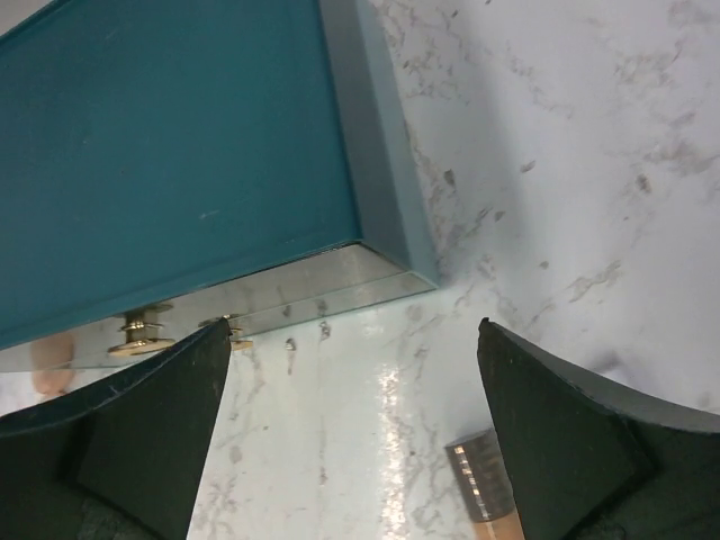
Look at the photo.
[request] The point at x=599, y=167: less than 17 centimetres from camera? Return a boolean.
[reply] False
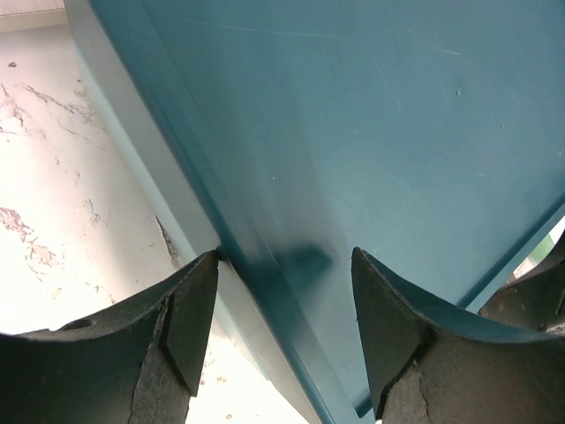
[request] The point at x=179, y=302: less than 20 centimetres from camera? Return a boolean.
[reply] True
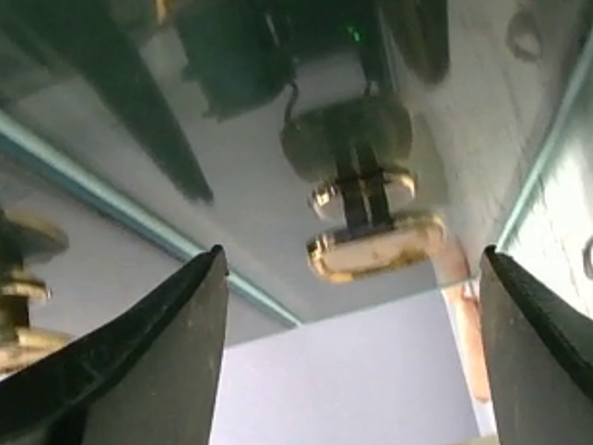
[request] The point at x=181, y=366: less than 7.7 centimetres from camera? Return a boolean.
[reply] False
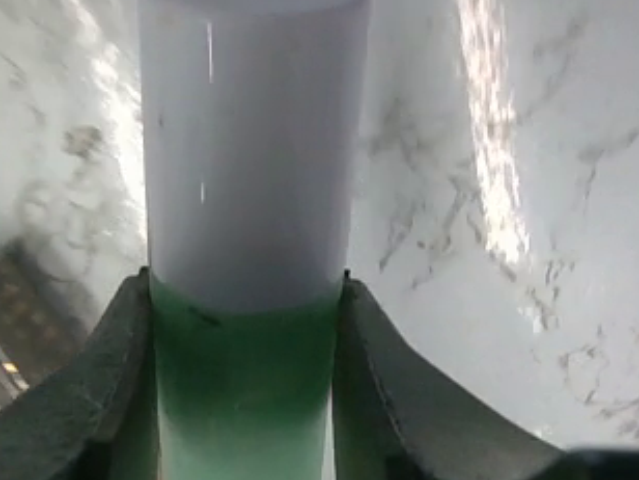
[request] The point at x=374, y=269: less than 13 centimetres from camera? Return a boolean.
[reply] False
